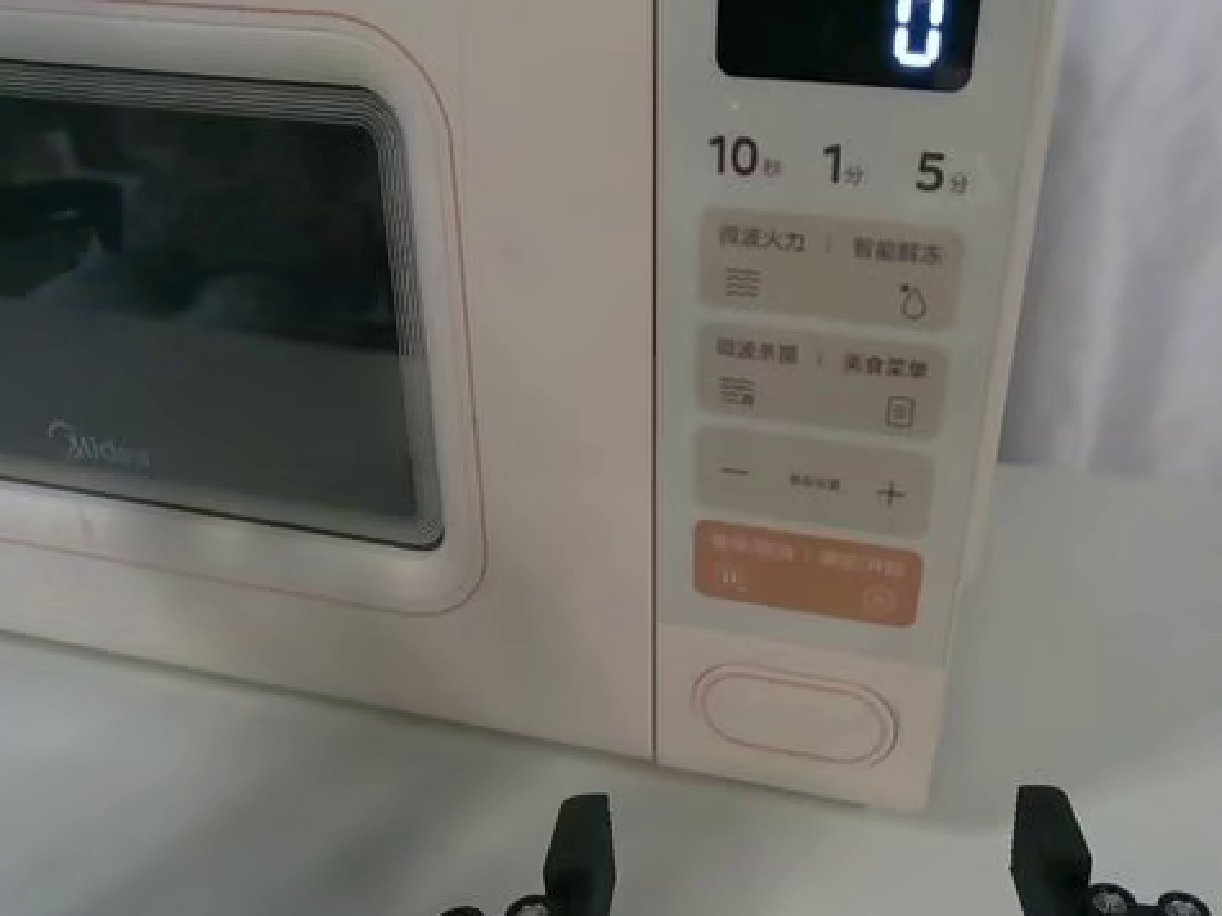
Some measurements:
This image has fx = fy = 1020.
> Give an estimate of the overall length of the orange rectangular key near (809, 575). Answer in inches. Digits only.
2.3
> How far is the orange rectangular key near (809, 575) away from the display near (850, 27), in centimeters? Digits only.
12.9
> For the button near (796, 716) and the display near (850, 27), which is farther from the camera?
button
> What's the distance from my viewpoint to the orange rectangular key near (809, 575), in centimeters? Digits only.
26.0
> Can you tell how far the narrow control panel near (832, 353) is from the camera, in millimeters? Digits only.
233
